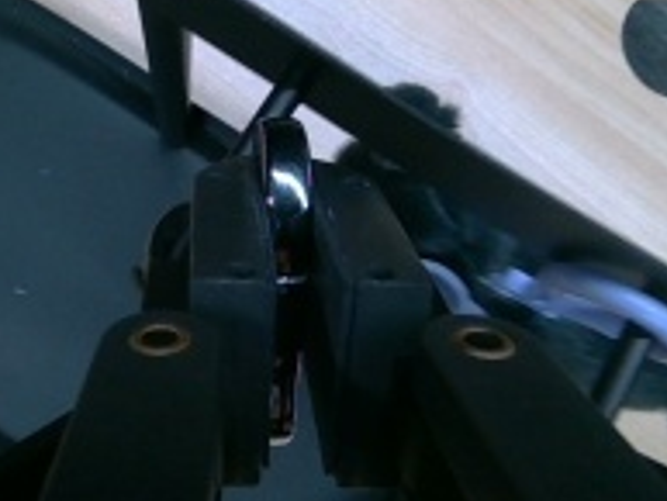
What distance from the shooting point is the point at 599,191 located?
330 mm

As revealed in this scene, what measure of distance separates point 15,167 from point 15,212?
0.059 ft

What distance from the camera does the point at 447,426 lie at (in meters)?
0.069

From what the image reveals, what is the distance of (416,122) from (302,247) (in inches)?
1.06

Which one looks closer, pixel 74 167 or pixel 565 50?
pixel 74 167

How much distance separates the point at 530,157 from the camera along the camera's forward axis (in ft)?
1.066

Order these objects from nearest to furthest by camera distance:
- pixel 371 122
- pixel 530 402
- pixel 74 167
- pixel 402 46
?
pixel 530 402, pixel 371 122, pixel 74 167, pixel 402 46

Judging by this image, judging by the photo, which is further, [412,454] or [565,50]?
[565,50]

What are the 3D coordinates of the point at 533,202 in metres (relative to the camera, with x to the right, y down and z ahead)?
(0.028, -0.007, 0.112)

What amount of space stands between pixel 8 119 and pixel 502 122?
0.202 metres

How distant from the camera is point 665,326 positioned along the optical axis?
118 mm

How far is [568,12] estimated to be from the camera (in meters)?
0.330

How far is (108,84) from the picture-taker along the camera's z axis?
11.29 inches

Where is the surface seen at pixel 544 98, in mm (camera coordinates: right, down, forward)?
(87, -64, 327)

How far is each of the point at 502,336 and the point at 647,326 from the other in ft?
0.170

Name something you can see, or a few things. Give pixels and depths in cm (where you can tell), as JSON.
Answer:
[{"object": "peg", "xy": [167, 70], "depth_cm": 18.7}, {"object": "fluffy charm", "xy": [592, 302]}, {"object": "shiny metal ring", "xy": [281, 157]}]

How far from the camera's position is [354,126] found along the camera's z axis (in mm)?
102

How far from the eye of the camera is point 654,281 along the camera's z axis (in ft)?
0.380
